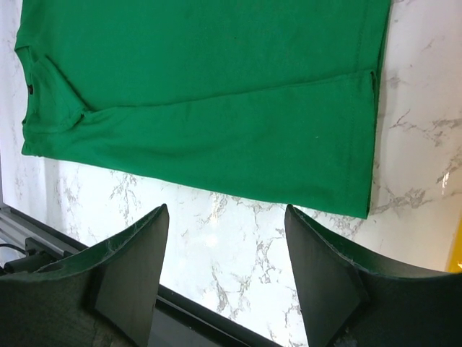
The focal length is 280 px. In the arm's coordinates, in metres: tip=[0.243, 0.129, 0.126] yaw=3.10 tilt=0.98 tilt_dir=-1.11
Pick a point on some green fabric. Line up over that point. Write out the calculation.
Green fabric: at (246, 99)
Spot straight below the gripper: (302, 192)
Gap right in the picture ≈ -0.055 m
Gap up in the picture ≈ 0.085 m
Picture right, in the arm's axes = (cos(yaw), sin(yaw)) = (cos(3.10), sin(3.10)) = (-0.999, 0.042)
Picture up, in the arm's axes = (-sin(yaw), cos(yaw)) = (-0.042, -0.999)
Move = gap right · picture right + gap up · picture up = -0.055 · (-0.999, 0.042) + 0.085 · (-0.042, -0.999) = (0.051, -0.087) m
Goal = tip + move = (0.243, 0.129) + (0.051, -0.087) = (0.294, 0.042) m
Length of the move = √(0.051² + (-0.087)²) = 0.101 m
Lined up before the move (within 0.02 m)? 0.101 ≥ 0.02, so no
